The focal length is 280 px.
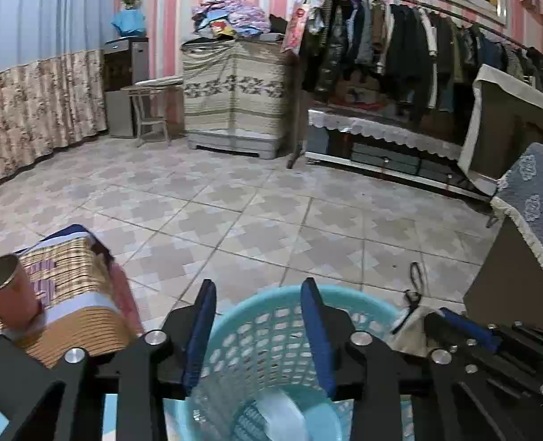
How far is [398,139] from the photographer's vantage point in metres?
1.694

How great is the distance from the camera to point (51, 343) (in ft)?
0.667

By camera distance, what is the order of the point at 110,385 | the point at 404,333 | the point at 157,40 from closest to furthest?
the point at 110,385, the point at 404,333, the point at 157,40

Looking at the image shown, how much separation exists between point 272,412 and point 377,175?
182.5cm

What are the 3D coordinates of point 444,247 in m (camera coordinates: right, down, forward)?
(0.903, 0.139, 1.232)

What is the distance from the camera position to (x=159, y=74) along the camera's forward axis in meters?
2.288

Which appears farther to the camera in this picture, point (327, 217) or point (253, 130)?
point (253, 130)

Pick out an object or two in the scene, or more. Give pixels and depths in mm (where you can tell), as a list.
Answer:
- metal cup [8, 292]
- light blue plastic mesh basket [258, 332]
- pale wrapper [287, 435]: 312 mm
- clothes rack [414, 47]: 1258 mm
- low table [79, 315]: 243 mm

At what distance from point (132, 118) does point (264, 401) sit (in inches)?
104.35

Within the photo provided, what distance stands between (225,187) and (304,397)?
1.336m

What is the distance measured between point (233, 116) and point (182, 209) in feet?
2.877

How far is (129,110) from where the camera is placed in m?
2.233

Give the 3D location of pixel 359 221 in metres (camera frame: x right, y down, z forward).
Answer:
(0.452, 0.007, 1.369)

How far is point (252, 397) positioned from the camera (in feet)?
1.179

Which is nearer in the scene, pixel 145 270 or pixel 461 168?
pixel 145 270

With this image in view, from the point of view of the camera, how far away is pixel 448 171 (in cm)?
170.1

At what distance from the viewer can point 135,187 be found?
1506mm

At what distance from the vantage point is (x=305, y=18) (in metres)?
1.367
